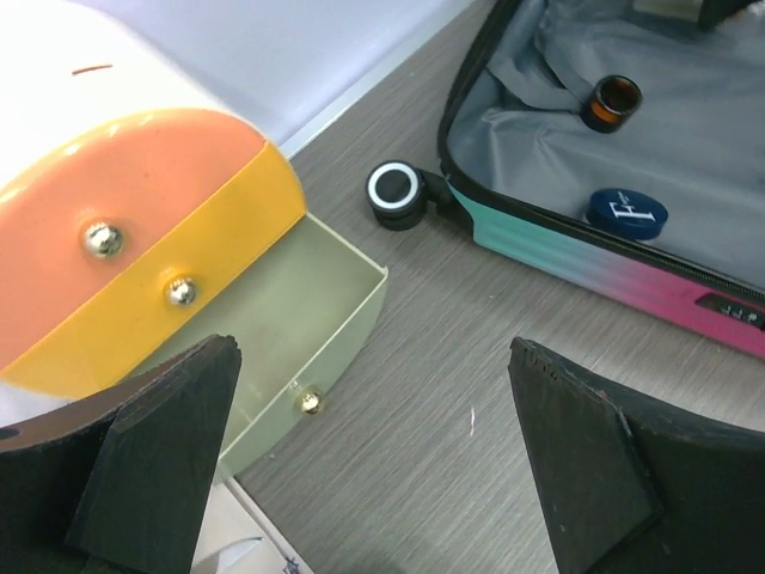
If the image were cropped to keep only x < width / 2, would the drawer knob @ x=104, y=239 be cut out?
No.
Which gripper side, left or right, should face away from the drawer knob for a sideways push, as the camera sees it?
Right.
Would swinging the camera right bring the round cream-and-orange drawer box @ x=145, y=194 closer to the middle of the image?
No.
